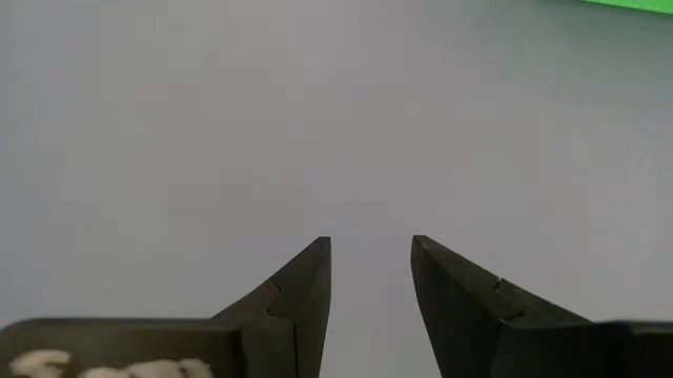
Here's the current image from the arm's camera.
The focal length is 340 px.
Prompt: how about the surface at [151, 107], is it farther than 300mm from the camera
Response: No

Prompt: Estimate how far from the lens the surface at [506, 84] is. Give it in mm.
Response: 188

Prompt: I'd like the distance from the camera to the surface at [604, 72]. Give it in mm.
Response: 199

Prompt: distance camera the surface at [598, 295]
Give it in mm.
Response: 193

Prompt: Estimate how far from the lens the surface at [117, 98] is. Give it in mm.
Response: 154

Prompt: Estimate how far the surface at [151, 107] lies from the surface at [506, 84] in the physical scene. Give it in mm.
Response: 183

